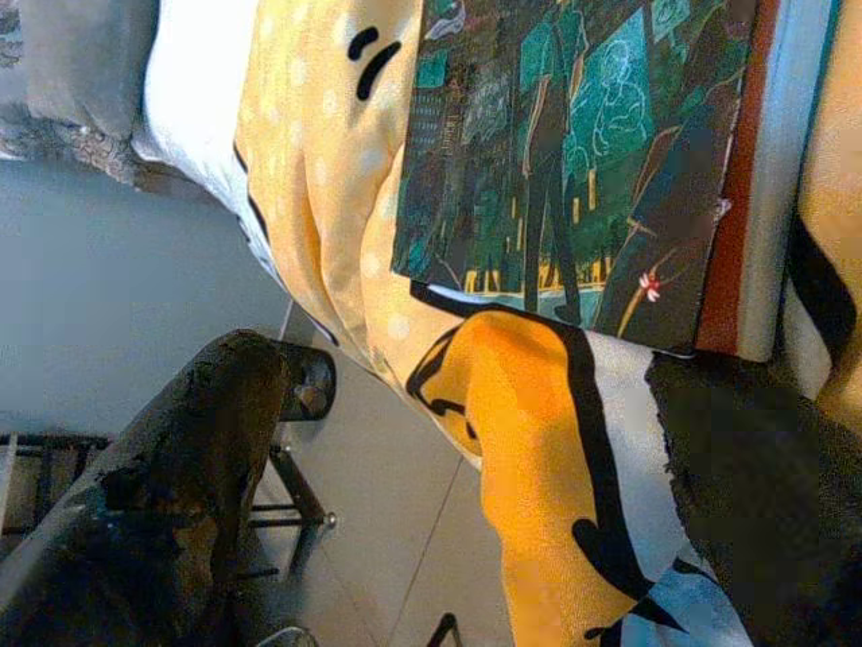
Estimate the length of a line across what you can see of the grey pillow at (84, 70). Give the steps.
Real size ≈ 19.5 cm
Opposite edges: (26, 70), (144, 70)
Size in pixels = 144 − 26 = 118 px
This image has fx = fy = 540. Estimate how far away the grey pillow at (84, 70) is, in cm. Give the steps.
Distance = focal length × real size ÷ size in pixels = 540 × 19.5 ÷ 118 = 89.2 cm
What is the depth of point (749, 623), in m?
0.071
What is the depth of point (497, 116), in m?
0.149
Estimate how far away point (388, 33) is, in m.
0.203
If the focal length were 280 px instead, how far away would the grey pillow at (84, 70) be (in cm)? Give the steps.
Distance = focal length × real size ÷ size in pixels = 280 × 19.5 ÷ 118 = 46.3 cm
